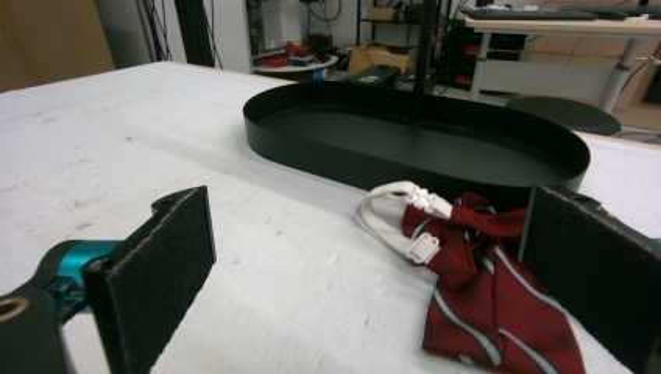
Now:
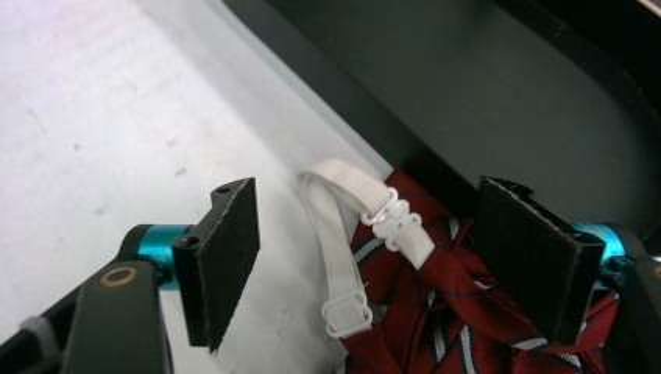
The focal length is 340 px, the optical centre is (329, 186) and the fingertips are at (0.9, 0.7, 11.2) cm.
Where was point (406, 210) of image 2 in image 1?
[427, 192]
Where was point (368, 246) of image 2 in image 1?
[416, 231]
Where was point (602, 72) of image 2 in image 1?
[496, 140]
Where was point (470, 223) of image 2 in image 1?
[465, 197]
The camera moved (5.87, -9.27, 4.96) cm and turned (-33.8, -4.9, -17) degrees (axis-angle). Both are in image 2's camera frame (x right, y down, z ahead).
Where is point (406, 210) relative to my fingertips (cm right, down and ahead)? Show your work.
Match in image 1: (427, 192)
Lens distortion: small
Corrected for the turn = (427, 192) rotated by (33.8, 4.9, 17) degrees = (505, 10)
Shift in y = 10 − 210 = -200 px
Pixels from centre = 10 − 186 = -176 px
Depth = (focal length × move down − pixels from centre × move ahead) ÷ shift = (340 × (-9.27) − (-176) × 4.96) ÷ (-200) = (-3151.8 − (-872.96)) ÷ (-200) = -2278.84 ÷ (-200) = 11.4 cm
Right of the camera = (x − centre x) × depth ÷ focal length = (406 − 329) × 11.4 ÷ 340 = 2.6 cm
Down from the camera = (y − centre y) × depth ÷ focal length = (210 − 186) × 11.4 ÷ 340 = 0.8 cm
Offset = (right, down, depth) − fingertips = (2.6, 0.8, 11.4) − (0.9, 0.7, 11.2) = (1.7, 0.1, 0.2) cm
Would the fingertips close on that exact spot? yes
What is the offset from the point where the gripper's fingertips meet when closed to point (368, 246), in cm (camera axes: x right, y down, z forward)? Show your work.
Match in image 1: (416, 231)
Lens distortion: small
Corrected for the turn = (416, 231) rotated by (33.8, 4.9, 17) degrees = (470, 53)
Shift in y = 53 − 246 = -193 px
Pixels from centre = 53 − 186 = -133 px
Depth = (focal length × move down − pixels from centre × move ahead) ÷ shift = (340 × (-9.27) − (-133) × 4.96) ÷ (-193) = (-3151.8 − (-659.68)) ÷ (-193) = -2492.12 ÷ (-193) = 12.9 cm
Right of the camera = (x − centre x) × depth ÷ focal length = (368 − 329) × 12.9 ÷ 340 = 1.5 cm
Down from the camera = (y − centre y) × depth ÷ focal length = (246 − 186) × 12.9 ÷ 340 = 2.3 cm
Offset = (right, down, depth) − fingertips = (1.5, 2.3, 12.9) − (0.9, 0.7, 11.2) = (0.6, 1.6, 1.7) cm
Would the fingertips close on that exact spot? no
